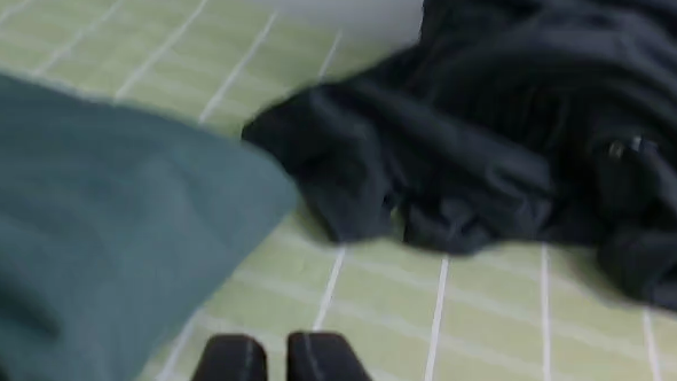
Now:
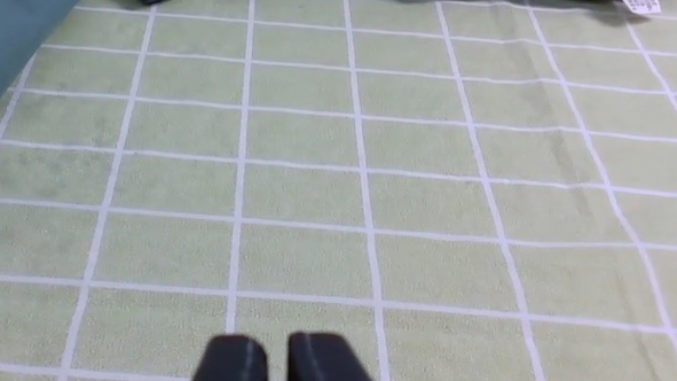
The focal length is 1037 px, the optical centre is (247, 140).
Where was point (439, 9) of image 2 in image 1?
[646, 322]
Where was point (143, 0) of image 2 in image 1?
[333, 237]
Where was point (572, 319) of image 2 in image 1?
out of view
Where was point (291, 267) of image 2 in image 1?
out of view
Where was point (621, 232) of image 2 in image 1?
out of view
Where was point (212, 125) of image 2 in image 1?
out of view
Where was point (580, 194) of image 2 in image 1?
out of view
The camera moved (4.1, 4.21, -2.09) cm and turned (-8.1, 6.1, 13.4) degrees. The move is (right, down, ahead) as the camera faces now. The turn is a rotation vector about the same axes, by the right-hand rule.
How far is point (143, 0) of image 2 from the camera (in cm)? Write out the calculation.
Same point in image 1: (333, 237)
Lens distortion: small
Without the rotation = (333, 237) rotated by (8.1, -6.1, -13.4) degrees = (226, 82)
Parallax in x = 226 - 143 = 83 px
Pixels from centre = 226 - 247 = -21 px
Depth = (focal length * move right - pixels from centre * move ahead) / parallax = (1037 * 4.1 - (-21) * (-2.09)) / 83 = (4251.7 - 43.89) / 83 = 4207.81 / 83 = 50.7 cm
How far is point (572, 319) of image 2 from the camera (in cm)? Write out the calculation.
Same point in image 1: out of view, so can't triangulate
Depth ≈ 33.8 cm
